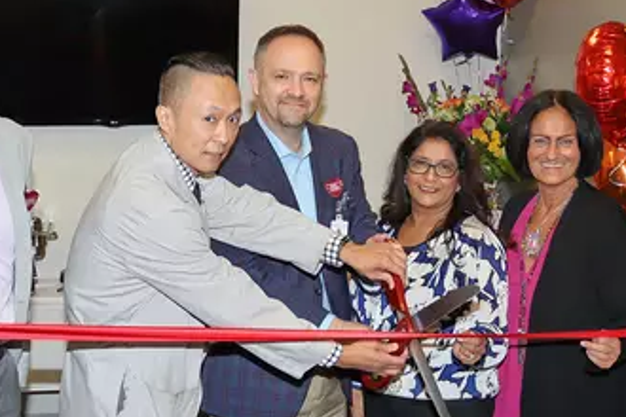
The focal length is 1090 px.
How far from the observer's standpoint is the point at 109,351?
261 cm

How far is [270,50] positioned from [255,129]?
9.1 inches

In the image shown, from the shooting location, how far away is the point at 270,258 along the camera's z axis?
120 inches

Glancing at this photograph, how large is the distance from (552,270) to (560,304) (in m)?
0.09

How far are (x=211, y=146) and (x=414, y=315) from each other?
2.18 ft

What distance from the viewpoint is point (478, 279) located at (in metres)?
2.82

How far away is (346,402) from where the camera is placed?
11.3ft

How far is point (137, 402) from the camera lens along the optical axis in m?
2.61

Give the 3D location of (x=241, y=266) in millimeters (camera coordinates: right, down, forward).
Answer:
(-201, 163, 3058)

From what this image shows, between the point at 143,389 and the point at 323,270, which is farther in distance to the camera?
the point at 323,270

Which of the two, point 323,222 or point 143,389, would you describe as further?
point 323,222

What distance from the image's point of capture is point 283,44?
315cm

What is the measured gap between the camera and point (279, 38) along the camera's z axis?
3.17m

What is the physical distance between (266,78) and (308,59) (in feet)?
0.44

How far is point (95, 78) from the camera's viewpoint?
6157 mm

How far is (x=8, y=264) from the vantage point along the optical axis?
8.68 ft

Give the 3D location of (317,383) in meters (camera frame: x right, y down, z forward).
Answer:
(0.01, 0.53, 3.29)

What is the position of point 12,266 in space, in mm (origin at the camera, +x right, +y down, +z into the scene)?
(-745, 142, 2648)

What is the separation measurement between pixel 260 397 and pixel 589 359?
91 centimetres

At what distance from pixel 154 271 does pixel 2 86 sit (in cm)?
389
